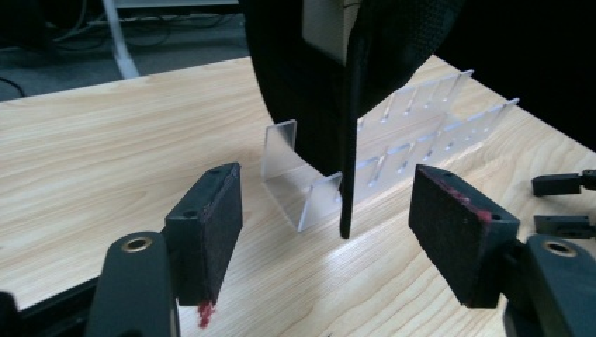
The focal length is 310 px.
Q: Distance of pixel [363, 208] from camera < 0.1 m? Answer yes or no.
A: No
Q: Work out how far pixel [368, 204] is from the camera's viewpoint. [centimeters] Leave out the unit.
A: 33.3
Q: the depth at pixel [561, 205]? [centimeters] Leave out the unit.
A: 35.9
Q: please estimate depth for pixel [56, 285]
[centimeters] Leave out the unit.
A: 21.2
